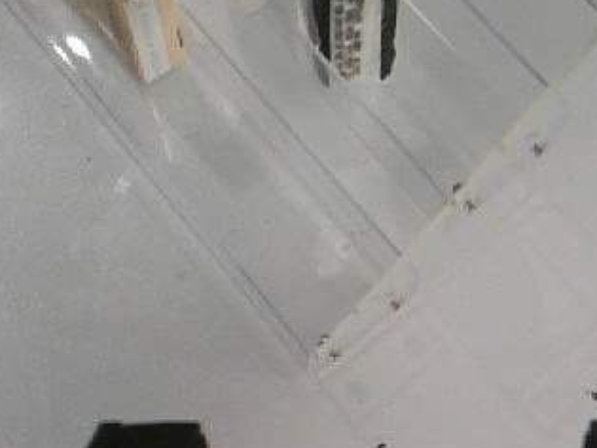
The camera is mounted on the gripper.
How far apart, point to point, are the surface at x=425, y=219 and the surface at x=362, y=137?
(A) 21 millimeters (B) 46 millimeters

(B)

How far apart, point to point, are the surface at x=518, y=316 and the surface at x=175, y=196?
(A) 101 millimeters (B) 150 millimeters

(B)

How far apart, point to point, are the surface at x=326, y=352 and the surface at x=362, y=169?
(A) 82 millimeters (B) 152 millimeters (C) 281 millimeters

(A)

